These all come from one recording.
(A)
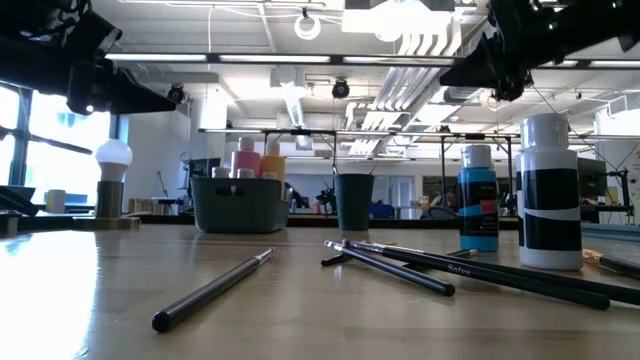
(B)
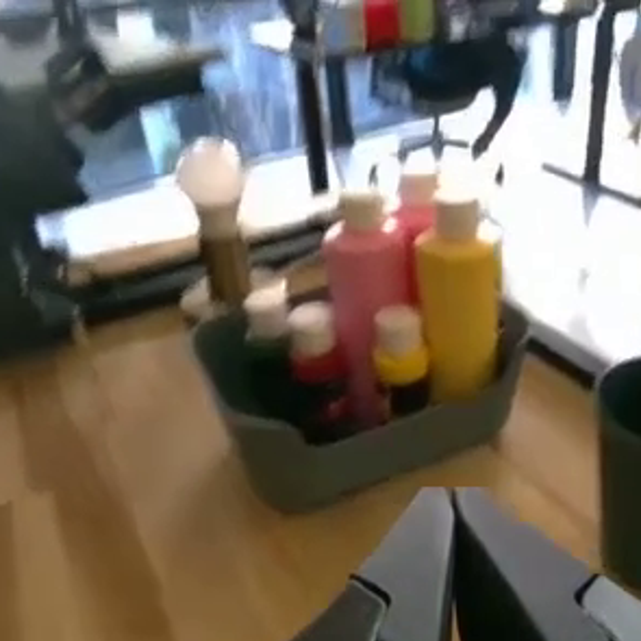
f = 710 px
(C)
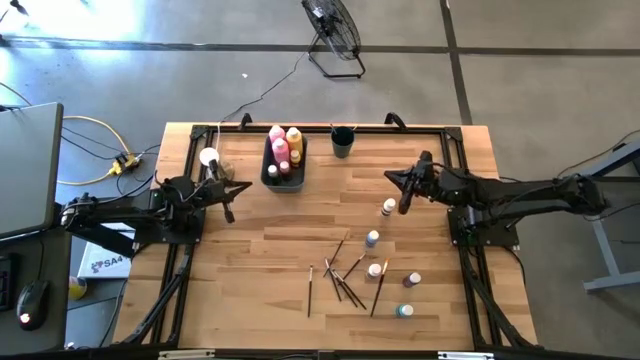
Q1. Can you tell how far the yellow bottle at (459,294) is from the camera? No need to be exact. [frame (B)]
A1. 416 mm.

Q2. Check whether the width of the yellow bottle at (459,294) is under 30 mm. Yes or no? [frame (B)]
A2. No.

